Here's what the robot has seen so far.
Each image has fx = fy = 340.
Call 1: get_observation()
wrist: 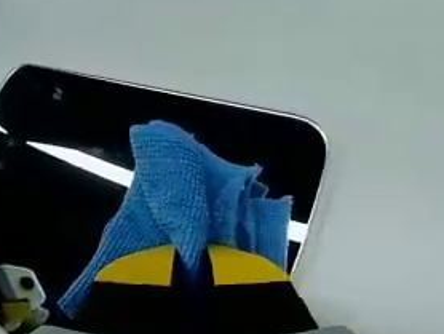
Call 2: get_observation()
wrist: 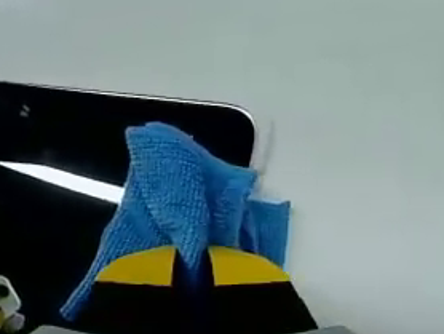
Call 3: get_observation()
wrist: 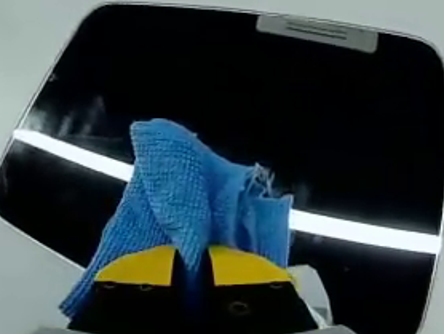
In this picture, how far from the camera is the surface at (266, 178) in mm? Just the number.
133
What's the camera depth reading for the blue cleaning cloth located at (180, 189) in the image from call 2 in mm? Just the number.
113
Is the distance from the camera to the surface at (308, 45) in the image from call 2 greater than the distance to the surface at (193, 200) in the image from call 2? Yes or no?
yes
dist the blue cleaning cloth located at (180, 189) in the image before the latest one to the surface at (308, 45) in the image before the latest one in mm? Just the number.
112
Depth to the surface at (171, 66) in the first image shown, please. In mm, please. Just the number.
187
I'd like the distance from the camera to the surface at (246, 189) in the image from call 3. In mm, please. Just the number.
120
